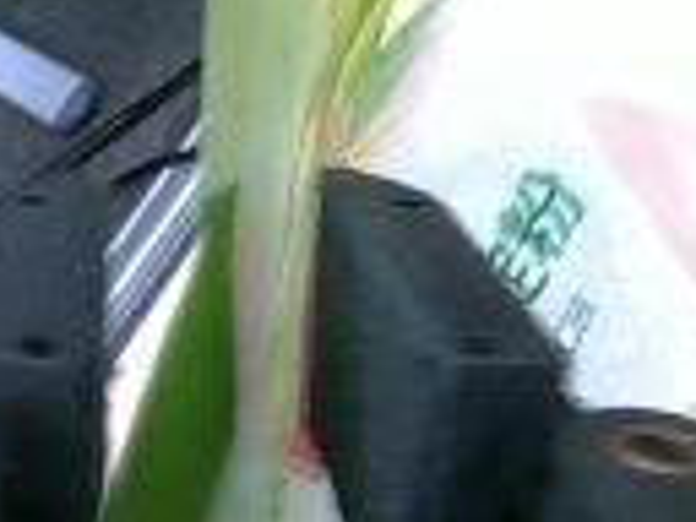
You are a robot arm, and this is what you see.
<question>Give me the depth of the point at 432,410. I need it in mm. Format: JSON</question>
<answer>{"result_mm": 82}</answer>
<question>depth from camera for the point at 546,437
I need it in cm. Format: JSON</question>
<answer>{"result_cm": 8.3}</answer>
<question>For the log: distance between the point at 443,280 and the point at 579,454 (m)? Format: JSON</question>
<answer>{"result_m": 0.018}</answer>
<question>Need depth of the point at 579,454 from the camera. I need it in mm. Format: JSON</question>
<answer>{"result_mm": 79}</answer>
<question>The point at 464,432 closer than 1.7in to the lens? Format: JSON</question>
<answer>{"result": false}</answer>
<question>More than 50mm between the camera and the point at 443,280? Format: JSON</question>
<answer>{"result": true}</answer>
